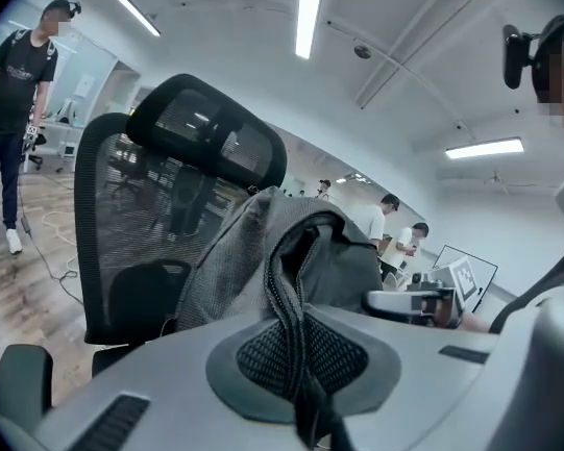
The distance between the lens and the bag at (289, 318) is 8 centimetres.
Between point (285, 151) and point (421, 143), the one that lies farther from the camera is point (421, 143).
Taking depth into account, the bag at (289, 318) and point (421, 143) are 437 centimetres apart.
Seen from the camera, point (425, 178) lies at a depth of 288 centimetres.
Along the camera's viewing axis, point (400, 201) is 307 centimetres out.
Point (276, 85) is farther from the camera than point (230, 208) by 218 centimetres.
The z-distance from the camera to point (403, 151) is 279 centimetres.
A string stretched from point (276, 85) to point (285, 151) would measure 341 centimetres.
